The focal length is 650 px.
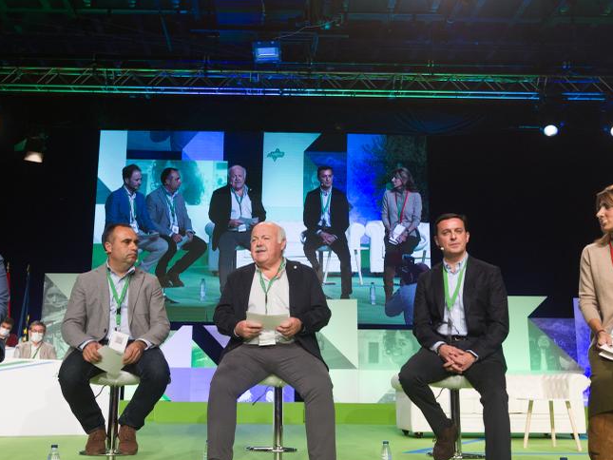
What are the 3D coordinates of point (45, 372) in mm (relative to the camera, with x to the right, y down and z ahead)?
(-2477, 1346, 5961)

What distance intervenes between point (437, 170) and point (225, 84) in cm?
352

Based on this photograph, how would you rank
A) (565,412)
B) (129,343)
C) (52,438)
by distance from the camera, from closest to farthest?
(129,343), (52,438), (565,412)

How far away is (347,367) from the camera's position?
8.89 meters

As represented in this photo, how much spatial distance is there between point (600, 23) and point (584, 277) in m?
7.67

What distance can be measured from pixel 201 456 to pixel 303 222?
553cm

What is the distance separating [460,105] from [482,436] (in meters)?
5.43

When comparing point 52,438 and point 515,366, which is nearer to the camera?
point 52,438

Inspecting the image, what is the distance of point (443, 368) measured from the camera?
3265 mm

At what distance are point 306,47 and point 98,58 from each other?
9.39 ft

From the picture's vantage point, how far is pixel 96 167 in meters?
10.00

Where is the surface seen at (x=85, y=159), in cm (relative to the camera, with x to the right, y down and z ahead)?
(-348, -111, 1007)

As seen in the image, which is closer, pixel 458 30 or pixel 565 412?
pixel 565 412

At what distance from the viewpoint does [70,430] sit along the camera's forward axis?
5.89 metres

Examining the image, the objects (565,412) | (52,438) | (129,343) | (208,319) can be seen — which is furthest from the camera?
(208,319)

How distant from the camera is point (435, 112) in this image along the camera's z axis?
10354 millimetres

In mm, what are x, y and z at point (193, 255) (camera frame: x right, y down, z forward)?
(-1668, 374, 9441)

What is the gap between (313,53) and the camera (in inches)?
363

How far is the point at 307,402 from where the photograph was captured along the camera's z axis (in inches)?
120

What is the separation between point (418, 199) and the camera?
977cm

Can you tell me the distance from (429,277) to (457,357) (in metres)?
0.61

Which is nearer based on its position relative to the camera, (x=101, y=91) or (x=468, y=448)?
(x=468, y=448)

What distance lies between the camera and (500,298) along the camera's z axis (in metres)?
3.42
